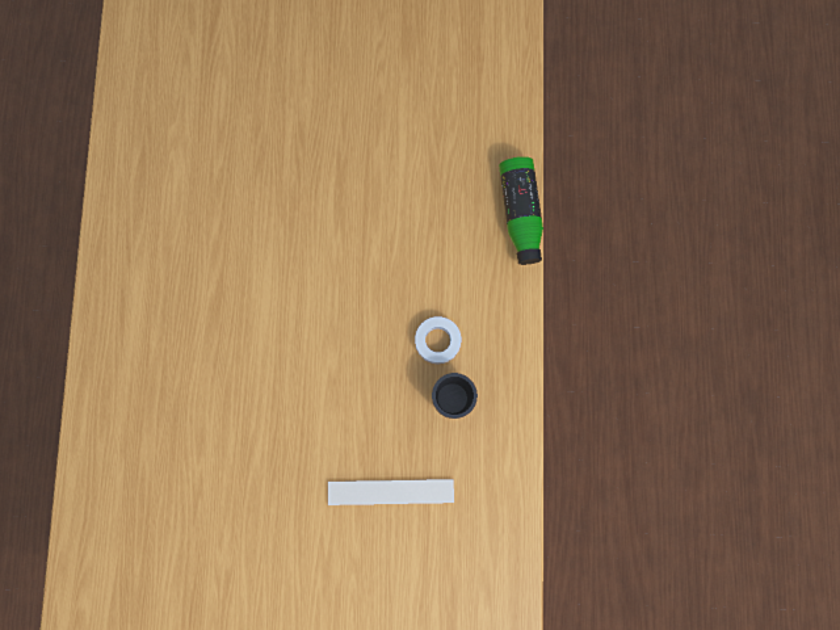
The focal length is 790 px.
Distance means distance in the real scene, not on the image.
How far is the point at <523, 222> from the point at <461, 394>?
22.5 centimeters
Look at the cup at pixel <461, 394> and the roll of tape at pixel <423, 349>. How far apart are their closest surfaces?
2.0 centimeters
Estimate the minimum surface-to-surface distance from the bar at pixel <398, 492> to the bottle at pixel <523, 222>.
27.7 centimeters
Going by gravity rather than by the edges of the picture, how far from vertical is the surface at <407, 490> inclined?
90°
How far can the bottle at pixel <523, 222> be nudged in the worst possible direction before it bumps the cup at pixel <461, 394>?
16.0 centimeters
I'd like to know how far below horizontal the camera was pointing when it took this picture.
80°
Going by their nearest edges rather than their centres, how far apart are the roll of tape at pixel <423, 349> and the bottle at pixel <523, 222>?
11.0 centimeters
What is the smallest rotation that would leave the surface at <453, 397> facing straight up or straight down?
0°
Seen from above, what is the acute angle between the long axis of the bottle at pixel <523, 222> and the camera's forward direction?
9°
